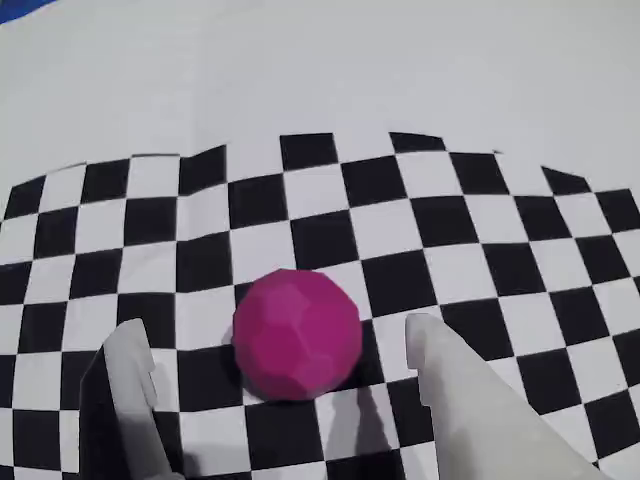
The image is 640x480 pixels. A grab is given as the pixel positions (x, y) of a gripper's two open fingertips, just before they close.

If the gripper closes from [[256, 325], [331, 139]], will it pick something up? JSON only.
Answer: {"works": false, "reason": "finger_hits_object"}

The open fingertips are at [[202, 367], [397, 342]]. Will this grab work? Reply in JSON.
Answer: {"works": true}

